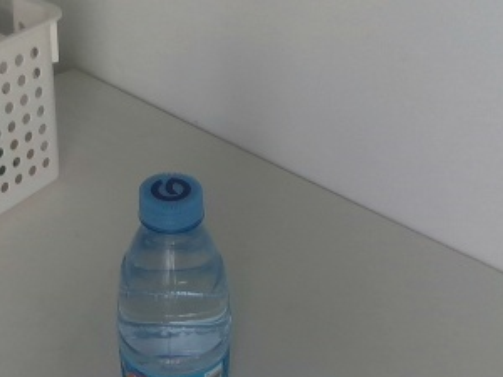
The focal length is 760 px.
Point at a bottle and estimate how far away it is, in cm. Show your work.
Position in the image: (173, 278)
Endpoints: (118, 304), (228, 304)
Size in the image = 228 - 118 = 110 px
True size ≈ 6.0 cm
Depth = focal length * true size / size in the image = 760 * 6.0 / 110 = 41.5 cm
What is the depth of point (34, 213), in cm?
64.2
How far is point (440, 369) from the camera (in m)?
0.521
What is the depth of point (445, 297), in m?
0.575
